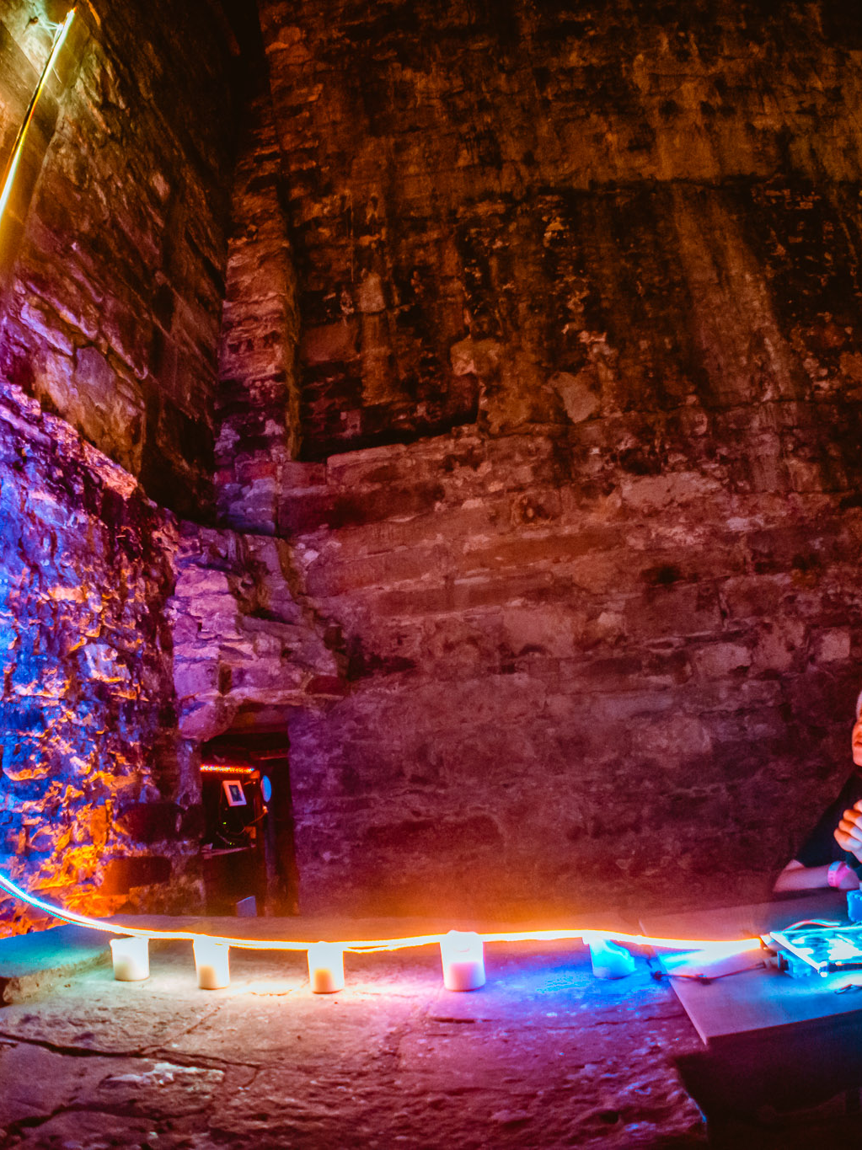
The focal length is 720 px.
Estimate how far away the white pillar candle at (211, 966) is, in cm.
220.1
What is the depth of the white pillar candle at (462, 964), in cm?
210.9
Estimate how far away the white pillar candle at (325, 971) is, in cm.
213.5
